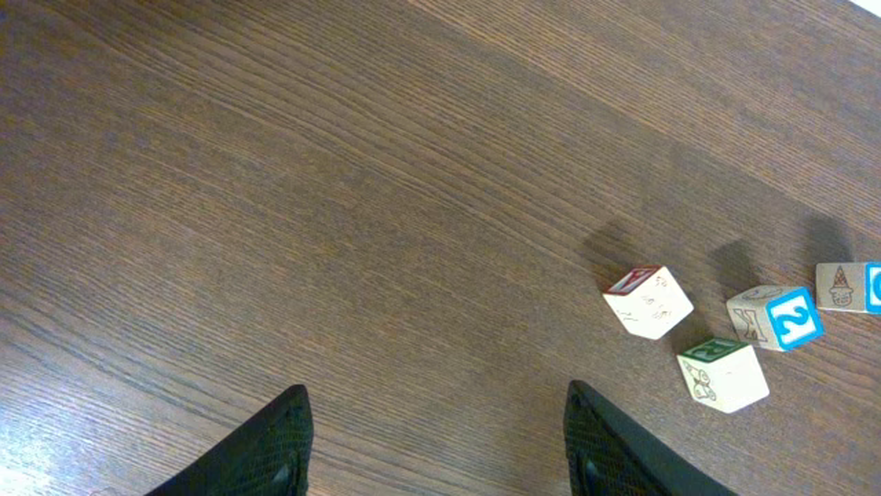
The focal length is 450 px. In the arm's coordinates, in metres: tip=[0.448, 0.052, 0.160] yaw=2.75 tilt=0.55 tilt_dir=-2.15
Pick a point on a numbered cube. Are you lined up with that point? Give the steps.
Numbered cube: at (647, 298)
Spot straight below the gripper: (406, 330)
Error right in the image ≈ 0.132 m
Error up in the image ≈ 0.021 m
Image right, in the arm's axes = (cos(yaw), sin(yaw)) = (cos(2.75), sin(2.75)) = (-0.924, 0.382)
Image up, in the arm's axes = (-sin(yaw), cos(yaw)) = (-0.382, -0.924)
Move = error right × image right + error up × image up = 0.132 × (-0.924, 0.382) + 0.021 × (-0.382, -0.924) = (-0.130, 0.031) m
New position = tip + move = (0.448, 0.052) + (-0.130, 0.031) = (0.318, 0.083) m
Distance to move = √((-0.130)² + 0.031²) = 0.134 m
Lined up (within 0.02 m)? 0.134 ≥ 0.02, so no
